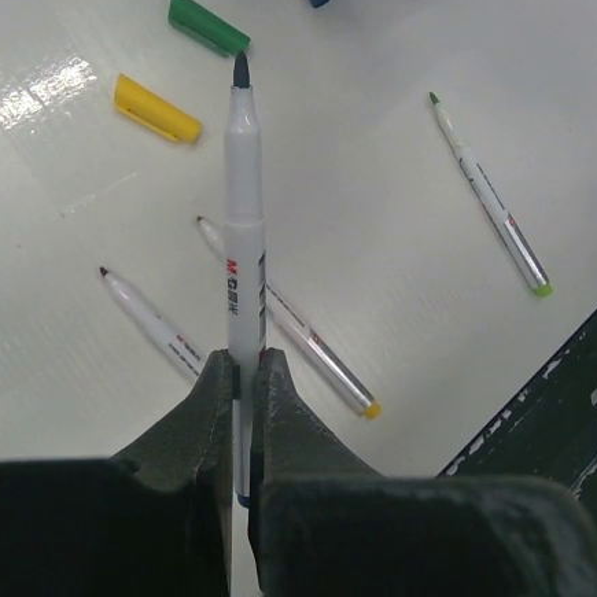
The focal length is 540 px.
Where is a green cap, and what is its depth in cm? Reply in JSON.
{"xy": [207, 21], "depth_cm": 24.9}
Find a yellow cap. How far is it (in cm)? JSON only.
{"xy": [157, 107], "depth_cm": 23.8}
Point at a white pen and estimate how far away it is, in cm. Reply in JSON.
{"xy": [242, 213], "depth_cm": 11.8}
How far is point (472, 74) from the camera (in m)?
0.314
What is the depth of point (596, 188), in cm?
34.3
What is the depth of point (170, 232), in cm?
24.4
